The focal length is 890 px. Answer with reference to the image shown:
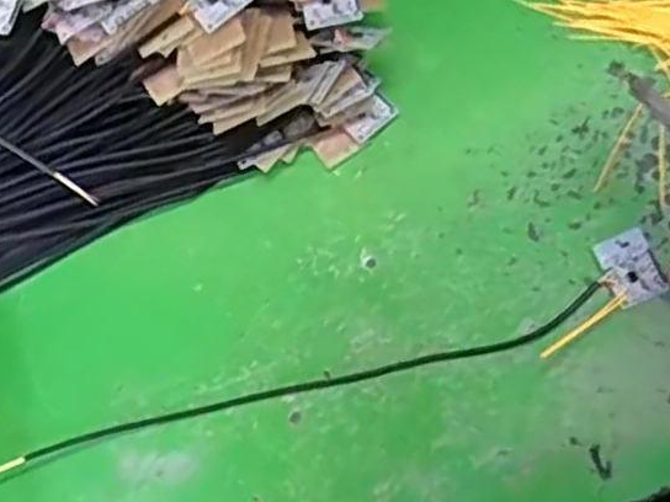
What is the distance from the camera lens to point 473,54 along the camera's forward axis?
1.412 ft

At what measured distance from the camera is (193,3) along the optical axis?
0.38 metres

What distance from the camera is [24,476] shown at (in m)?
0.39

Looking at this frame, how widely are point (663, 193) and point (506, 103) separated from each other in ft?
0.28

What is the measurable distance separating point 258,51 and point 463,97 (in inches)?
4.07

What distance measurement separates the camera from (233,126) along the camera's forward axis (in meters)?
0.39

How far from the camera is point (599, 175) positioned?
410 millimetres

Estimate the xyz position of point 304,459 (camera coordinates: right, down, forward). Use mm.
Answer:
(-13, 92, 392)

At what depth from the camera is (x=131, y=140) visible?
40.1 centimetres

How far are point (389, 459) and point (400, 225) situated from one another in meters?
0.11

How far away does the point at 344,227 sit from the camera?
410mm

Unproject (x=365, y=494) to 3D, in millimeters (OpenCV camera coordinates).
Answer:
(13, 107, 389)

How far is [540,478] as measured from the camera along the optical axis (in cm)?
38.8

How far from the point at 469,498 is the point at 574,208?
14.0 centimetres

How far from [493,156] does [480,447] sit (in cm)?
13.4

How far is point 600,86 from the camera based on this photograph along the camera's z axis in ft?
1.37

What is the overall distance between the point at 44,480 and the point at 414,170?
21.6 centimetres

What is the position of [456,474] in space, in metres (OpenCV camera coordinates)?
(0.053, 0.098, 0.388)
